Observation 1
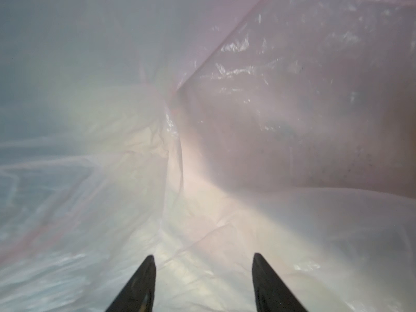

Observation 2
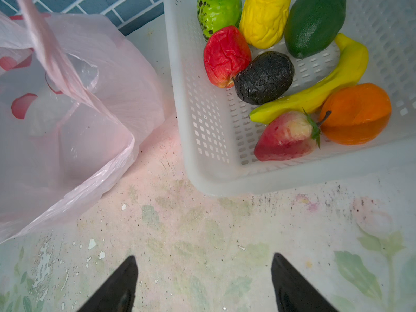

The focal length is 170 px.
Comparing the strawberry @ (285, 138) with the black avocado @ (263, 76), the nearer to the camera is the strawberry.
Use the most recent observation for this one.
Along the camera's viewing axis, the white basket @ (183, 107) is 0.206 m out.
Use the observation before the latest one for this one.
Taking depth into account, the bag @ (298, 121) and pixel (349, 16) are 0.105 m apart.
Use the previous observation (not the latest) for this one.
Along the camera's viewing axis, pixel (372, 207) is 0.172 m out.
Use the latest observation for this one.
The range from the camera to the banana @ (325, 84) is 0.229 m.
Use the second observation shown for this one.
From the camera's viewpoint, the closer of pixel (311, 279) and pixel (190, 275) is pixel (311, 279).
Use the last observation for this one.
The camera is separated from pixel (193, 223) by 0.277 m.
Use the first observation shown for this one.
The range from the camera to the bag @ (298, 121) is 0.194 m.
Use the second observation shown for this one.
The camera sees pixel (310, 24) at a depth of 0.233 m.
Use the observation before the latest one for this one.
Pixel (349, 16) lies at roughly 0.185 m from the camera.
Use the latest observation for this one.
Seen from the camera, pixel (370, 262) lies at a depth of 0.203 m.
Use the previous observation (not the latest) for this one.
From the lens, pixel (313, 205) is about 0.186 m away.
